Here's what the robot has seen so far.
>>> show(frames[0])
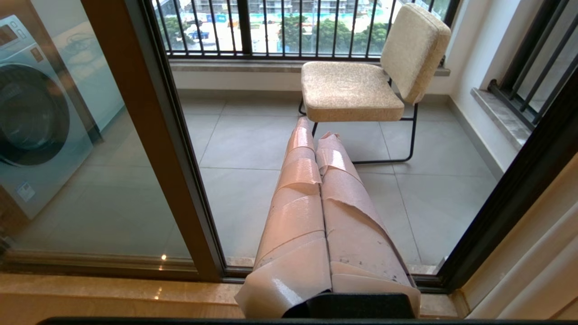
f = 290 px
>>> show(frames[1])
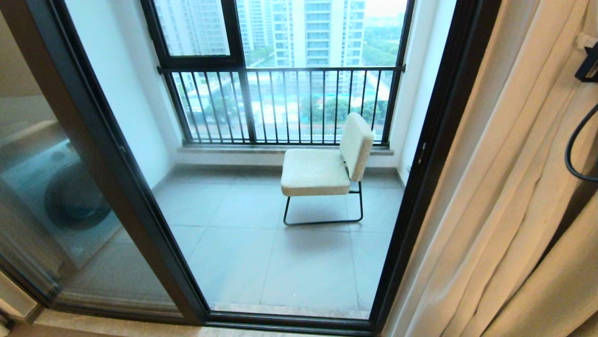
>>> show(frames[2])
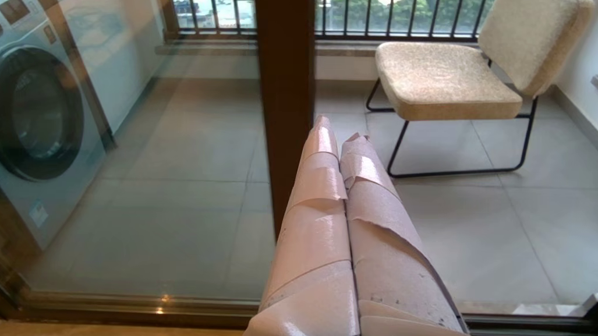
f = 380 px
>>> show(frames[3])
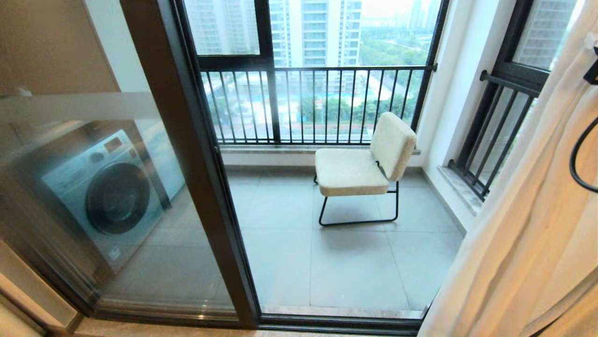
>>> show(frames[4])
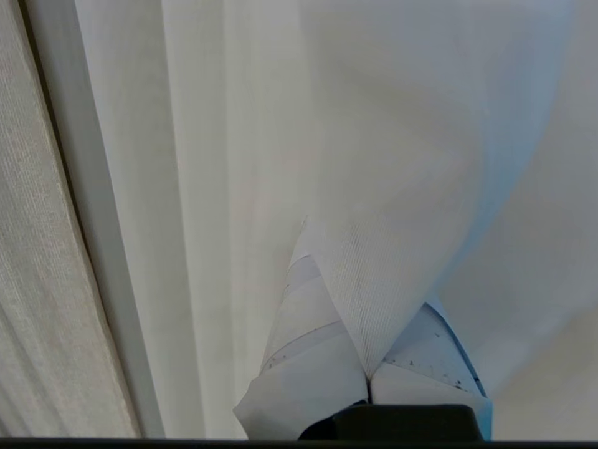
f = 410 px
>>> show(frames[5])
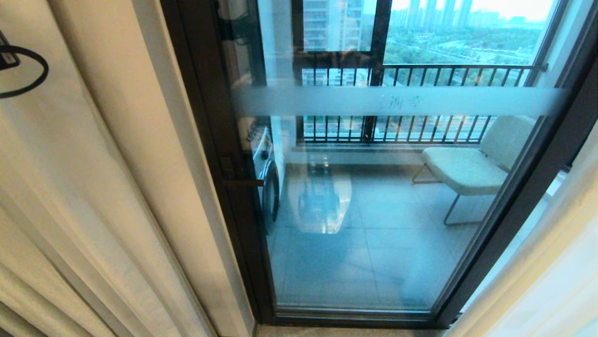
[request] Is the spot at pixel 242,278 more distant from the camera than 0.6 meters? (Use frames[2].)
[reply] yes
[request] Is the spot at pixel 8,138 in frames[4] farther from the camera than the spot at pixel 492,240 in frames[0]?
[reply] no
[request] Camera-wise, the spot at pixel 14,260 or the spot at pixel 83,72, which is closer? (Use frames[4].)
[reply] the spot at pixel 83,72
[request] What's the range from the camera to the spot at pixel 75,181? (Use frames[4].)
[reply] 0.23 meters
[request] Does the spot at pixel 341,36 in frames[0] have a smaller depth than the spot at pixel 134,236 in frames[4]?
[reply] no
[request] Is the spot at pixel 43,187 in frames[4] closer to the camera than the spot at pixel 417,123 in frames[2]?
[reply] yes
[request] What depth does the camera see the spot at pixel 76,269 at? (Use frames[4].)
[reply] 0.28 meters
